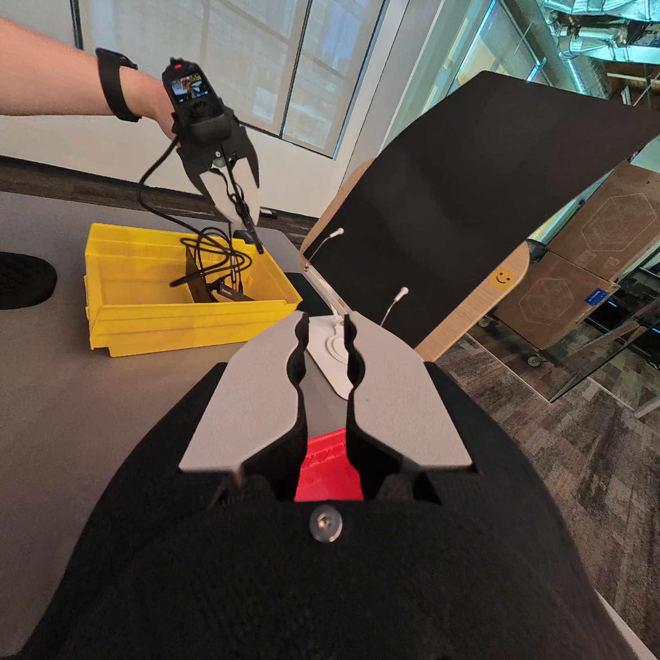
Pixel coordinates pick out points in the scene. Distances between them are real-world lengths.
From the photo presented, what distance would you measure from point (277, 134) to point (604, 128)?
318.4cm

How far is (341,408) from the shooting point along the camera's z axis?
47.5cm

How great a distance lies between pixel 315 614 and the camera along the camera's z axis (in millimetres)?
40

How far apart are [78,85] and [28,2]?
103.10 inches

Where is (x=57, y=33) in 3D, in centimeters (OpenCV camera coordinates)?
(-174.4, -189.8, 177.3)

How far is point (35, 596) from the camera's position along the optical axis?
21.6cm

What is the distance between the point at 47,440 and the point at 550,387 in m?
3.207

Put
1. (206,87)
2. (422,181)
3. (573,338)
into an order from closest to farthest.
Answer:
(206,87) < (422,181) < (573,338)

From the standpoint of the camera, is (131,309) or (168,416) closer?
(168,416)

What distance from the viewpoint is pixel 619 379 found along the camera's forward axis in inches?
134.86

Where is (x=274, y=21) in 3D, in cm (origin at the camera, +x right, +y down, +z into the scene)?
(-45.8, -255.0, 228.6)

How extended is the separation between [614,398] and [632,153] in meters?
3.813

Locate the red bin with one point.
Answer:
(327, 464)

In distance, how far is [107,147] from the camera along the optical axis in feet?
7.184

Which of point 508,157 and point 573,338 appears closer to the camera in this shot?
point 508,157

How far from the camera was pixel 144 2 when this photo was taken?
188.4 centimetres

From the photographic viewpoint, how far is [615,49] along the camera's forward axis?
2.849 meters

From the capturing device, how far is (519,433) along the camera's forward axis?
5.951ft
